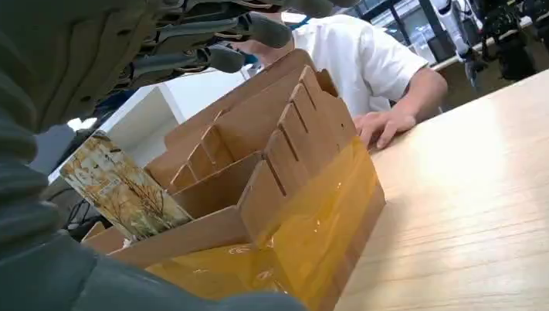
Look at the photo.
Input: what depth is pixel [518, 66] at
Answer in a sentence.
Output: In this image, the depth of pixel [518, 66] is roughly 171.1 centimetres.
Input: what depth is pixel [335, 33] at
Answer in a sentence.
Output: In this image, the depth of pixel [335, 33] is roughly 77.3 centimetres.
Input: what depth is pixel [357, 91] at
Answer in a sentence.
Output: In this image, the depth of pixel [357, 91] is roughly 76.1 centimetres.
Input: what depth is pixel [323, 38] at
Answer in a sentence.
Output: In this image, the depth of pixel [323, 38] is roughly 78.9 centimetres.
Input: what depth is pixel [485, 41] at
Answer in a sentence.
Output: In this image, the depth of pixel [485, 41] is roughly 171.3 centimetres.
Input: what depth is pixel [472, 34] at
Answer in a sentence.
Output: In this image, the depth of pixel [472, 34] is roughly 174.0 centimetres.
